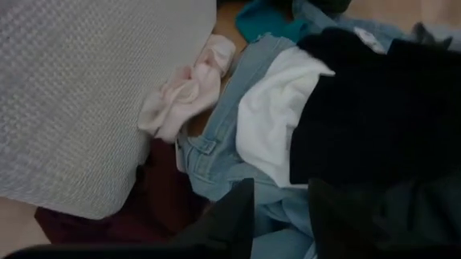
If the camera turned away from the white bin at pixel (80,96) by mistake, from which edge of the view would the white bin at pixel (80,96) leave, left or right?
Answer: left
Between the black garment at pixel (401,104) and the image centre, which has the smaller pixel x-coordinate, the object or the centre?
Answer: the centre
